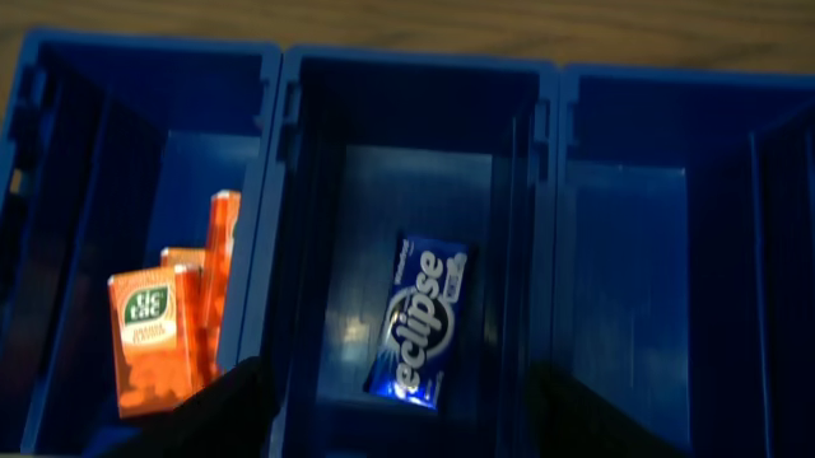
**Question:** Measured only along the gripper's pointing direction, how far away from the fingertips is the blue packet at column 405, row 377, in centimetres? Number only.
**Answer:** 5.7

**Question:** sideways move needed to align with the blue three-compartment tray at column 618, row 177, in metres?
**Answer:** right 0.109

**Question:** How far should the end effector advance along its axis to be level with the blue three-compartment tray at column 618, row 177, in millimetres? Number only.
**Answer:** 135

